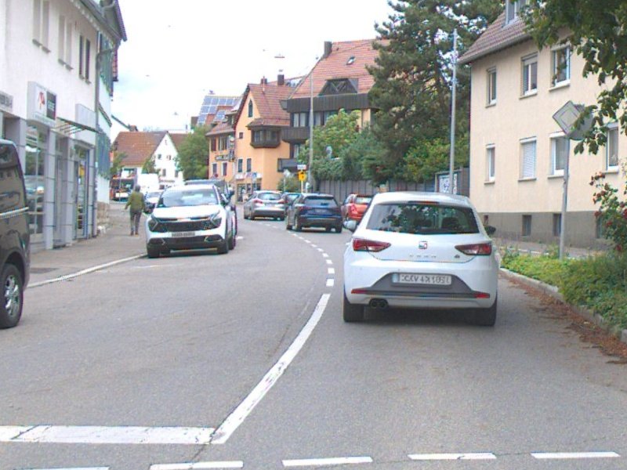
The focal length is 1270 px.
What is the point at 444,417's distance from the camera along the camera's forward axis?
8.20 meters

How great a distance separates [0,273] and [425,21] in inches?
1780

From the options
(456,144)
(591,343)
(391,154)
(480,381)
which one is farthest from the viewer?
(391,154)

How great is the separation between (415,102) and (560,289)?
4029 centimetres

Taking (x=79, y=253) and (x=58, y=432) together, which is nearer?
(x=58, y=432)

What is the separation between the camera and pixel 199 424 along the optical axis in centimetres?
802

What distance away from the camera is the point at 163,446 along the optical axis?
24.2 ft

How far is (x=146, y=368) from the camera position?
10.6 metres

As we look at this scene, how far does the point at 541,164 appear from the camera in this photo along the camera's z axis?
43026 mm

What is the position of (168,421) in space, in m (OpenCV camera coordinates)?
(-0.89, 1.11, 8.17)

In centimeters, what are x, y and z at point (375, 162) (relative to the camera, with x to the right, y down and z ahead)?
(299, -329, 6075)

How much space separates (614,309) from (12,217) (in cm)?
663

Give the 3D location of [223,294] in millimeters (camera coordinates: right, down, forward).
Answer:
(-1240, 795, 18199)

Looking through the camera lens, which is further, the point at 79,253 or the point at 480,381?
the point at 79,253

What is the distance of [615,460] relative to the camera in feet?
22.6

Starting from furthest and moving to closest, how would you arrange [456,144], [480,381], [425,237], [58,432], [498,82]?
[456,144], [498,82], [425,237], [480,381], [58,432]

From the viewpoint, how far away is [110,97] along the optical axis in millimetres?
46317

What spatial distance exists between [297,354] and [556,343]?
276cm

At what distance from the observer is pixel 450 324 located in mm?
14114

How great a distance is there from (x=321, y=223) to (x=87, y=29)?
43.1ft

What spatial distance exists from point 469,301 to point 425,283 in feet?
1.62

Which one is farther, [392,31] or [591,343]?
[392,31]

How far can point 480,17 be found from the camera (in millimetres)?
57674
